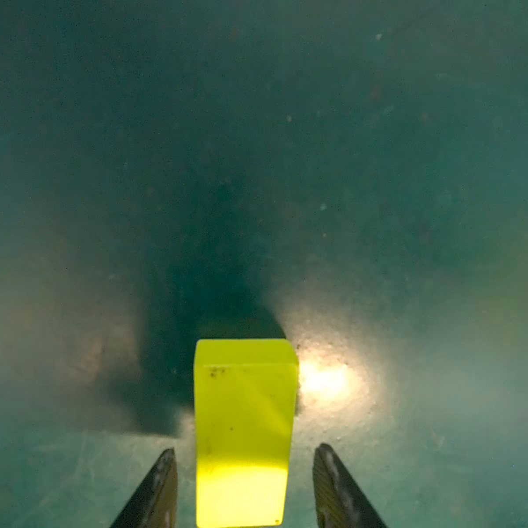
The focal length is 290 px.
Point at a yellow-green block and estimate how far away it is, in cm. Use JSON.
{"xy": [243, 439], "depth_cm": 8.5}
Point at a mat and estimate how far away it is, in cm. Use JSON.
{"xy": [10, 229], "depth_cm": 7.9}
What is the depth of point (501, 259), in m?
0.096
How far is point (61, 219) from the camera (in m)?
0.079
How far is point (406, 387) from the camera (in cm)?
10.8
